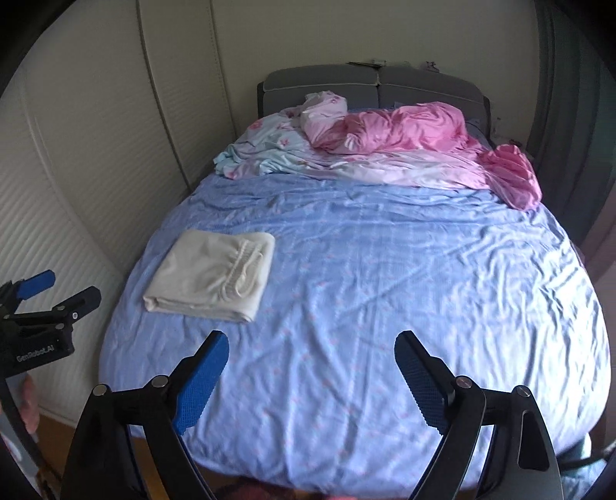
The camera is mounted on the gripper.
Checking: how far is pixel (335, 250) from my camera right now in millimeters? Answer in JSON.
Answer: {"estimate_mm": 603}
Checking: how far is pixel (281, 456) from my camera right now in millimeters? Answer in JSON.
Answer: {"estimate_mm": 331}
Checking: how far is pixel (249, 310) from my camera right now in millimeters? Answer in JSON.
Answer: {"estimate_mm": 495}
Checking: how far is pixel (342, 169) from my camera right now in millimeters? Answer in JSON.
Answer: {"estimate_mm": 774}
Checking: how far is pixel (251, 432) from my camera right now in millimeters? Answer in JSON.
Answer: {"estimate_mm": 358}
